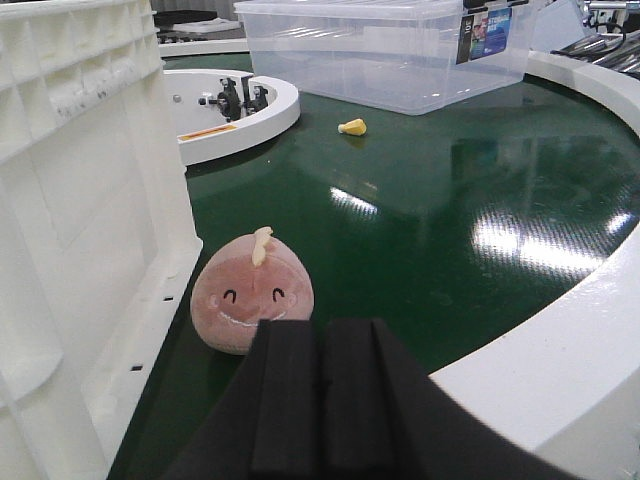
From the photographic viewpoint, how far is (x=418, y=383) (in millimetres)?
90

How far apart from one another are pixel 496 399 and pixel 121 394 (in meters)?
0.224

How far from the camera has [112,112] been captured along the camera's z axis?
330 mm

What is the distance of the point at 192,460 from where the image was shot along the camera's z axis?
0.074 meters

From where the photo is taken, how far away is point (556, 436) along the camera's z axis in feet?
0.786

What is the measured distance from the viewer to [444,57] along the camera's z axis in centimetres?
83.8

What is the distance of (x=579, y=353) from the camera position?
0.923ft

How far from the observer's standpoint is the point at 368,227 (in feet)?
1.688

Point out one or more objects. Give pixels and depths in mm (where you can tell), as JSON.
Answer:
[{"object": "box wall", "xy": [81, 200], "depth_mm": 288}, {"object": "clear plastic bin", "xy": [390, 51]}]

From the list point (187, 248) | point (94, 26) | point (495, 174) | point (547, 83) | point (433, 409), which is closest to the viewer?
point (433, 409)

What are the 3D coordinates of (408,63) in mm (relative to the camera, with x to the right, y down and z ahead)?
(139, -267, 829)

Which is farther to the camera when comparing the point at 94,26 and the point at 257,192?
the point at 257,192

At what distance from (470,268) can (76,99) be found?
0.322m

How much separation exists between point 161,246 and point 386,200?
0.254m

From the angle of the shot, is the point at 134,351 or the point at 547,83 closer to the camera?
the point at 134,351

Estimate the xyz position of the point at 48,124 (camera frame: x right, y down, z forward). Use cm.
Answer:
(-12.8, -4.7, 23.4)

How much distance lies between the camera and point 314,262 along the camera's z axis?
462mm

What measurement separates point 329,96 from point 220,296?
77.3 centimetres
